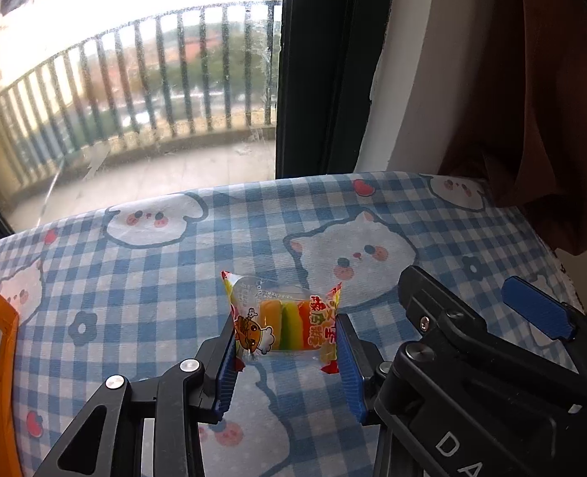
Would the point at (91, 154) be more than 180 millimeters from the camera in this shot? Yes.
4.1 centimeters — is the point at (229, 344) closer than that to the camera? No.
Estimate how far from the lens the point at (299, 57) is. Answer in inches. Approximately 11.7 inches.
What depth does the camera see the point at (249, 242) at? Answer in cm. Approximately 19.8 centimeters.
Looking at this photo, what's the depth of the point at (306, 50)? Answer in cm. Approximately 28.9 centimeters.
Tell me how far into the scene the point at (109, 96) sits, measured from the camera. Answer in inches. Approximately 11.3 inches.
